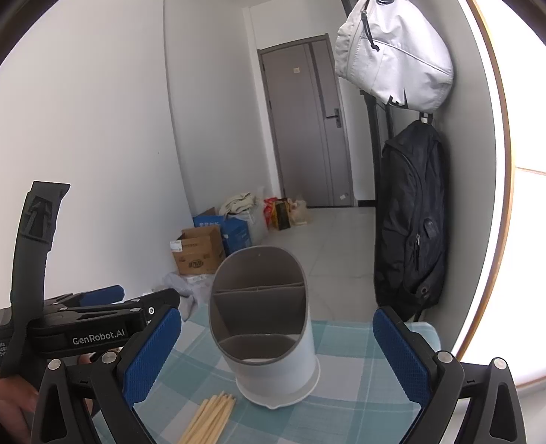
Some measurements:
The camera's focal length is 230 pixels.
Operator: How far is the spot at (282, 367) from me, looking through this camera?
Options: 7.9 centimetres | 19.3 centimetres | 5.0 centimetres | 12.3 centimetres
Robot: 19.3 centimetres
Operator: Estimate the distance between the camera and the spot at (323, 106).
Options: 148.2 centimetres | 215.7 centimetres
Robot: 215.7 centimetres
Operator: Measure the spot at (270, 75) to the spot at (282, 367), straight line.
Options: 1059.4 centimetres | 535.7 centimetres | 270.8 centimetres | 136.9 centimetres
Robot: 270.8 centimetres
